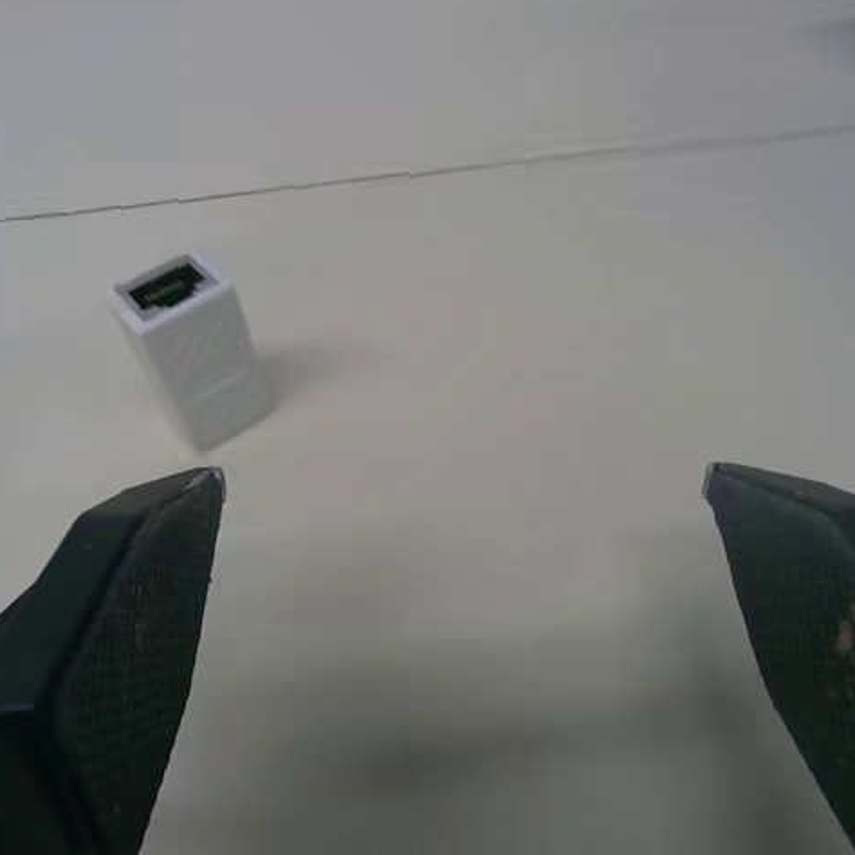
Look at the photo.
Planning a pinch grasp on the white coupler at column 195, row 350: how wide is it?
2.2 cm
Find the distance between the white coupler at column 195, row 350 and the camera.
14.3 cm
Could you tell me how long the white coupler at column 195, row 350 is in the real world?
3.9 cm
